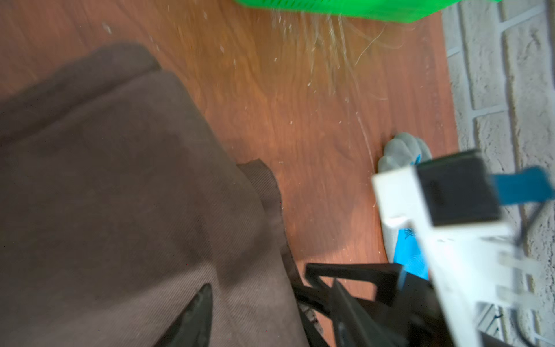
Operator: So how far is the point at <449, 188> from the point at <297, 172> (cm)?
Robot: 12.6 centimeters
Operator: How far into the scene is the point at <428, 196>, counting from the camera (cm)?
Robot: 10.1 centimeters
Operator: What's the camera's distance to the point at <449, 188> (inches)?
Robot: 3.8 inches
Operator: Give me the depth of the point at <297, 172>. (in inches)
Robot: 8.1 inches
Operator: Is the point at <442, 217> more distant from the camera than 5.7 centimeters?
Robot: yes
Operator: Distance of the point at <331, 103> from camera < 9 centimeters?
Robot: no
